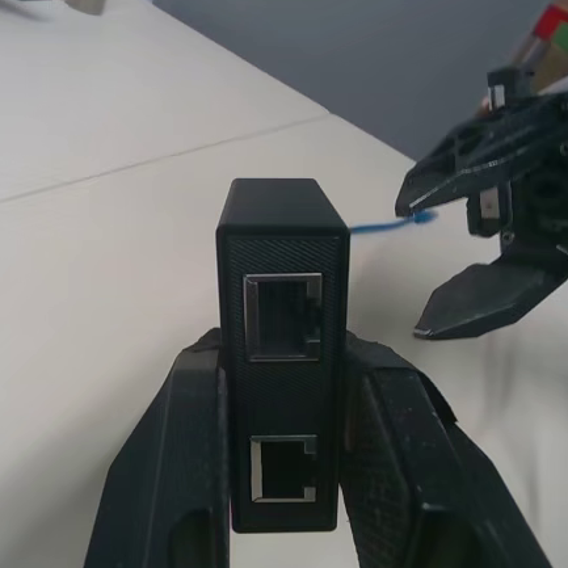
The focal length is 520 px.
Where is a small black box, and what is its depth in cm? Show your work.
Position in the image: (281, 236)
Opposite edges: (223, 355), (343, 355)
Size in pixels = 343 - 223 = 120 px
Physical size ~ 1.8 cm
Distance = focal length * physical size / size in pixels = 520 * 1.8 / 120 = 7.8 cm
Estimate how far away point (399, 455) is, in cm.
6.1
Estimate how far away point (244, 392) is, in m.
0.08
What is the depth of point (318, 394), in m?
0.08
